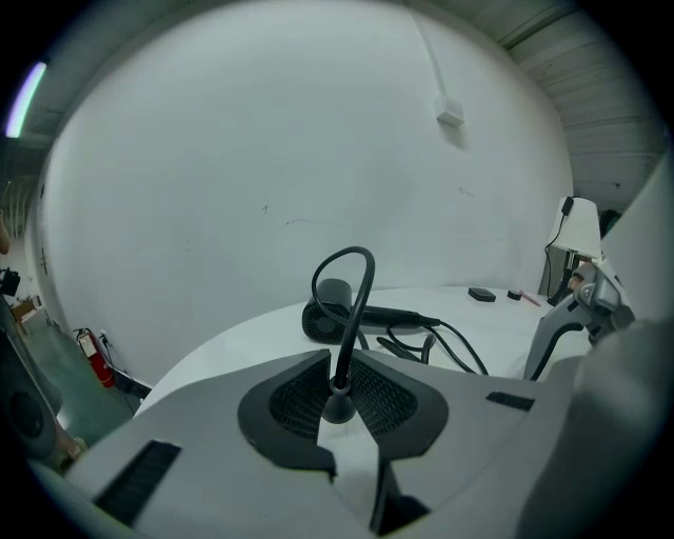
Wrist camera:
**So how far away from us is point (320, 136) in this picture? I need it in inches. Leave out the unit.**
12.6

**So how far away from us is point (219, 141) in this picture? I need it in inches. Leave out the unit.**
11.4

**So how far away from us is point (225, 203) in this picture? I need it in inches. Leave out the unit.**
13.2

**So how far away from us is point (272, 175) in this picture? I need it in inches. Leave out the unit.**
13.2

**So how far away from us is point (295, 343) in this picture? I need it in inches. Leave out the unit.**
8.3

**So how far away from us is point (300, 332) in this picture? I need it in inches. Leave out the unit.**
9.3

